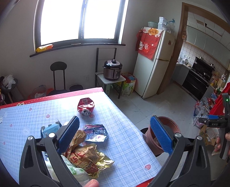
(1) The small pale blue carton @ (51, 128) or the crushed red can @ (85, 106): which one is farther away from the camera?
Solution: The crushed red can.
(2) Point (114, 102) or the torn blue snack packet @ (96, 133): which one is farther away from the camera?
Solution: Point (114, 102).
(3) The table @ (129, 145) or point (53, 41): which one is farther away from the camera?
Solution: Point (53, 41).
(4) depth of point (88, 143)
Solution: Approximately 32.6cm.
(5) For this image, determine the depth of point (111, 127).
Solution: Approximately 40.7cm.
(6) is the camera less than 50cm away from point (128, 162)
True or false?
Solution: True.
